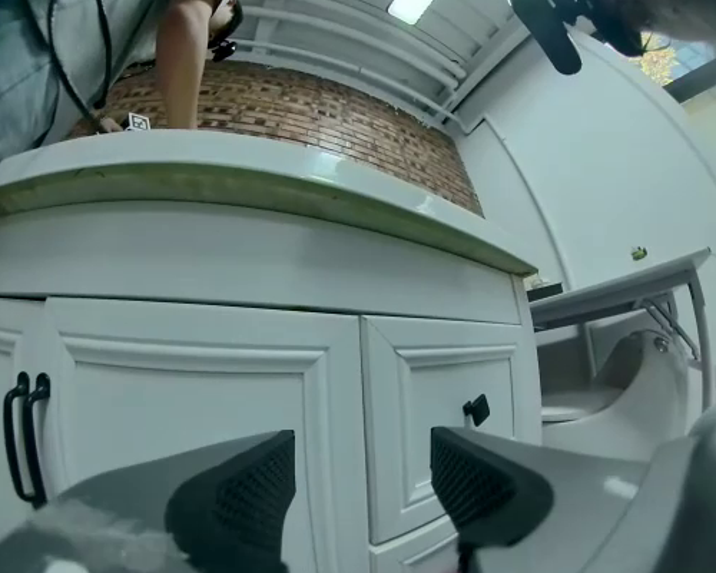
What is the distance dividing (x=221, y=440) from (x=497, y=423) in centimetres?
31.9

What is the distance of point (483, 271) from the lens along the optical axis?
0.300 metres

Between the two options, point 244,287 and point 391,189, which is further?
point 391,189

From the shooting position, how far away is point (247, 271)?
16.5 centimetres

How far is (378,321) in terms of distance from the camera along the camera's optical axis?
0.195 m

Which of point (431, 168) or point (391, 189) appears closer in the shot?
point (391, 189)

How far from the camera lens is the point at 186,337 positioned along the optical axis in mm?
130

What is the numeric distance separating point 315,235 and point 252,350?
116 millimetres

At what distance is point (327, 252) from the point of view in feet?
0.659

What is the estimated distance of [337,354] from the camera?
0.172 metres

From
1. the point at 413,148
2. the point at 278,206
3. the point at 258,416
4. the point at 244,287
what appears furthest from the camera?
the point at 413,148

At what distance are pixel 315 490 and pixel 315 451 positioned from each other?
0.115ft

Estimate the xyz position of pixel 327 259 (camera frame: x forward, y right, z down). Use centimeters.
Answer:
(19.8, -2.8, -2.5)

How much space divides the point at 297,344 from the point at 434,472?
12.7 cm

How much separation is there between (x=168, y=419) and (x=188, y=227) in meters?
0.153

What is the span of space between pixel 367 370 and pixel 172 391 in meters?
0.156

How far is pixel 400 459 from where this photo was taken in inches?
6.31

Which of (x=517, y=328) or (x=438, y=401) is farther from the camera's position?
(x=517, y=328)

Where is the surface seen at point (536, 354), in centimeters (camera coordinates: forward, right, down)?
(30.5, 31.6, 11.0)

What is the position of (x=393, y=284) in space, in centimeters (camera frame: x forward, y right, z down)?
(22.0, 3.6, -0.3)

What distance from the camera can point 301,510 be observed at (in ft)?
0.377

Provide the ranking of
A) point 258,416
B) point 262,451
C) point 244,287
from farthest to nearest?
1. point 244,287
2. point 258,416
3. point 262,451

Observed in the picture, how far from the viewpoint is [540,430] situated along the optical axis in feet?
0.876
